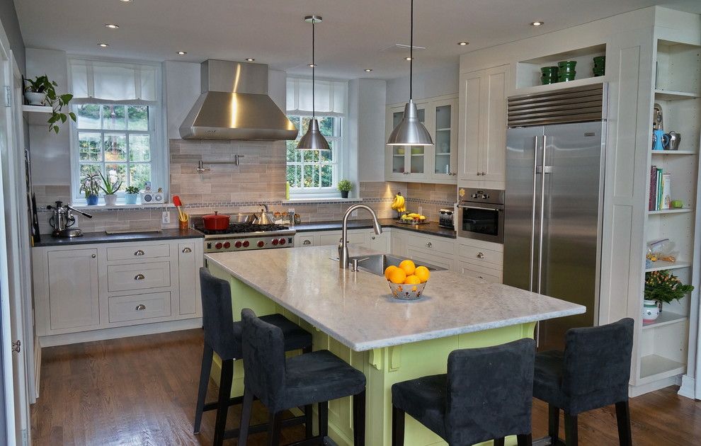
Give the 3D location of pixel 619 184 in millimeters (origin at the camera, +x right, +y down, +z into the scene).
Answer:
(1860, -267, 4129)

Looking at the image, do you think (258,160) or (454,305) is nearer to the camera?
(454,305)

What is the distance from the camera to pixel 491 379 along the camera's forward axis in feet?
7.38

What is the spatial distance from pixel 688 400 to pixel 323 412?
267 cm

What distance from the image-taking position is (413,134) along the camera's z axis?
10.7ft

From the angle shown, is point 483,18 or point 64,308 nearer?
point 483,18

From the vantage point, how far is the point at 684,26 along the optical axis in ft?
13.1

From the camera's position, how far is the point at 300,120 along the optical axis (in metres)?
7.03

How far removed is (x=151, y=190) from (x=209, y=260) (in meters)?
2.27

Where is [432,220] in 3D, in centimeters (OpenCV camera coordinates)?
(97, -3, 698)

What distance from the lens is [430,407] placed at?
2355 mm

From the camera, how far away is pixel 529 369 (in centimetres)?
232

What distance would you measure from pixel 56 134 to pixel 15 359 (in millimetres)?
3413

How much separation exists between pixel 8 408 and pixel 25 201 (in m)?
2.45

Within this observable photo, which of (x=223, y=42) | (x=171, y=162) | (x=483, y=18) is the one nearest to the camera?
(x=483, y=18)

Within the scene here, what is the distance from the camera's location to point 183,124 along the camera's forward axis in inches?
233

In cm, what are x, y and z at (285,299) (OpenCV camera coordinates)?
(-32, 37, 293)

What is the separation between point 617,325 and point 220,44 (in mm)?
4014

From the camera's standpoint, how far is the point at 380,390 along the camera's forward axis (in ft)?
8.83

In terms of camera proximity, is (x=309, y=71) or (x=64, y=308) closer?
(x=64, y=308)

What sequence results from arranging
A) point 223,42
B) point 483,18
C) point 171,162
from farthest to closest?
point 171,162
point 223,42
point 483,18

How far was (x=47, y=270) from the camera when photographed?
5.07m

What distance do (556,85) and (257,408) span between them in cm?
318
